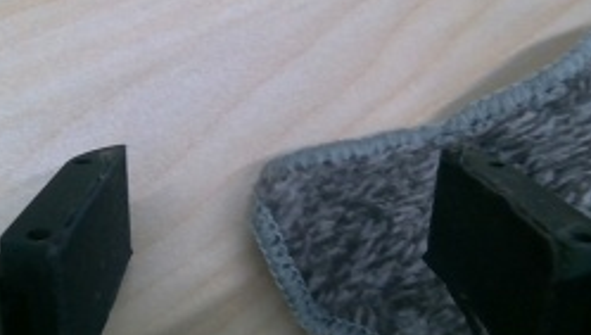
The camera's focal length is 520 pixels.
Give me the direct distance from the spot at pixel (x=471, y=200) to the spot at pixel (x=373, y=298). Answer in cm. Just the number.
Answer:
3.3
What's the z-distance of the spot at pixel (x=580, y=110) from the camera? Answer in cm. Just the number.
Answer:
13.6
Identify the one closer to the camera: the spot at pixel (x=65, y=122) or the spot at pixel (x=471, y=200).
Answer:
spot at pixel (x=471, y=200)
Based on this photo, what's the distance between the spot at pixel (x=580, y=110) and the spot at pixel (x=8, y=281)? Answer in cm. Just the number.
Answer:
13.3
